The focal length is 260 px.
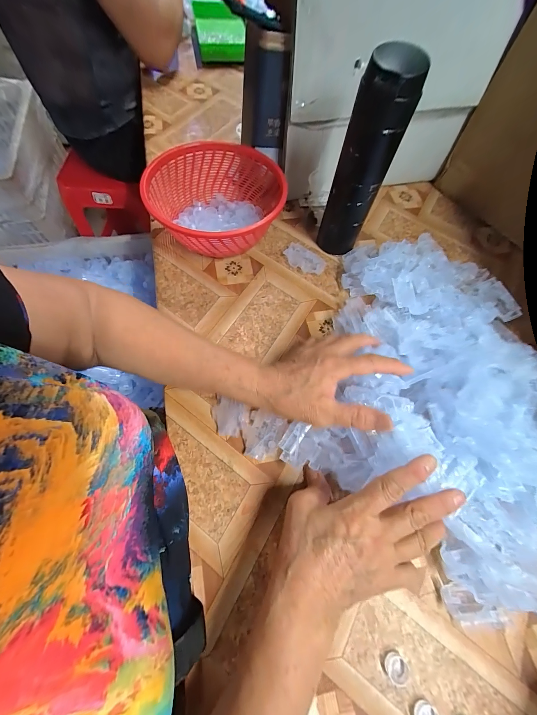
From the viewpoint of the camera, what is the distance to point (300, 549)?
0.732 feet

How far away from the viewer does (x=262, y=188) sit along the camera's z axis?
0.445 m

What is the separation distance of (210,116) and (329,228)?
44.5 cm

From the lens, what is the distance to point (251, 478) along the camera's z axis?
0.306m

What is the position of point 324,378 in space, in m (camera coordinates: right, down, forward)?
(0.057, 0.021, 0.266)

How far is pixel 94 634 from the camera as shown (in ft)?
0.461

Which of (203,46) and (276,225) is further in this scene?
(203,46)

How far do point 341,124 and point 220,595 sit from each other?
624mm

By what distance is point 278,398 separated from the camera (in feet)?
0.867

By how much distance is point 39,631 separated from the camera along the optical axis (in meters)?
0.124

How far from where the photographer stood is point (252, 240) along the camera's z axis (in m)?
0.401

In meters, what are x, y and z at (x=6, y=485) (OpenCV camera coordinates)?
(-0.132, 0.064, 0.133)

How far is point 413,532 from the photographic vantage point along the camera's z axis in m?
0.230

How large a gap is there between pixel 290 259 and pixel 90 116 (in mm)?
738

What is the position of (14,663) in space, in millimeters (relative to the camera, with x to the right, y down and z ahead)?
(-110, 133, 115)

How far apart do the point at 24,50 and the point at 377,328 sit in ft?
3.297

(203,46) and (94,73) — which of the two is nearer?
(94,73)

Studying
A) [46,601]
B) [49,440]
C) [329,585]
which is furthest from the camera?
[329,585]

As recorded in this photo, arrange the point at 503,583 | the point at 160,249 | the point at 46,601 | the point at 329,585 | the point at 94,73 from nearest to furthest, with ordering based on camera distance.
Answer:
the point at 46,601
the point at 329,585
the point at 503,583
the point at 160,249
the point at 94,73

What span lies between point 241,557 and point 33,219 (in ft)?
4.755

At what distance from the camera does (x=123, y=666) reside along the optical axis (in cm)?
14.3

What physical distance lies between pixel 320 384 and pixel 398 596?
0.763ft
